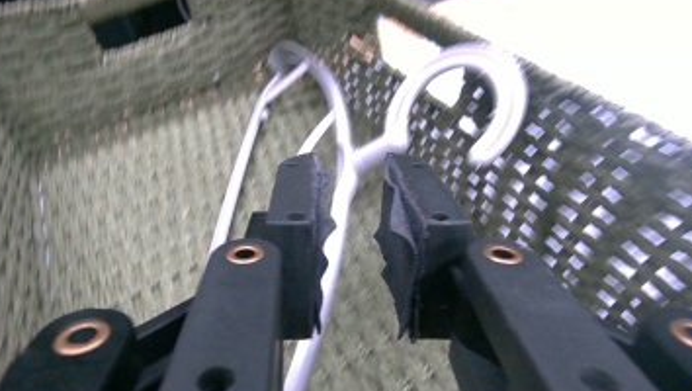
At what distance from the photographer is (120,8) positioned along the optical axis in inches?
12.68

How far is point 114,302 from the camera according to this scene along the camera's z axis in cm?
24.5

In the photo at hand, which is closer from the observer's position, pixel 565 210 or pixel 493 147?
pixel 493 147

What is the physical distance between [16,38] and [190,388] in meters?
0.363

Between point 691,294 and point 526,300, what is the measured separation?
13.9 cm

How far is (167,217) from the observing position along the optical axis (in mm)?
290

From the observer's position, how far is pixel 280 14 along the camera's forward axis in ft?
1.280

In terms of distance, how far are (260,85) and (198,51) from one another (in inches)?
2.40

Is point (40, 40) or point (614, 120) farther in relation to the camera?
point (40, 40)

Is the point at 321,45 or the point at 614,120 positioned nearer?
the point at 614,120

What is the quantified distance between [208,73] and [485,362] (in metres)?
0.370

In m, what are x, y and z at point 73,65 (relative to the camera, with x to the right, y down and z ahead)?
(-0.216, -0.103, 0.326)

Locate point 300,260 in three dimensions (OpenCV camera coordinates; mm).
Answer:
(-9, 13, 83)

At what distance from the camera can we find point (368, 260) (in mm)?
260

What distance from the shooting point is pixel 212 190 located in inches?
12.03

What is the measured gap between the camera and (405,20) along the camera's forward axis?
0.800ft

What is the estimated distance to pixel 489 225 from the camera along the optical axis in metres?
0.252

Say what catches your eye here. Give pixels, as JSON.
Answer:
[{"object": "white hanger", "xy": [352, 159]}]
